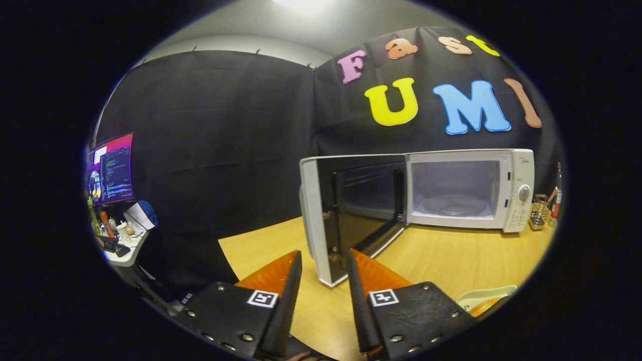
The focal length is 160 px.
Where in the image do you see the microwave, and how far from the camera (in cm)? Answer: x=466, y=190, 45.8 centimetres
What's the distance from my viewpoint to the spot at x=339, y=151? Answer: 100.0 centimetres
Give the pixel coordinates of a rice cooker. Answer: I can't see the rice cooker here.
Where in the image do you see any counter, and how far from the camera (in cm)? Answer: x=451, y=260, 22.9 centimetres
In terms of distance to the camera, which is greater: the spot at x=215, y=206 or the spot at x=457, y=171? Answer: the spot at x=215, y=206
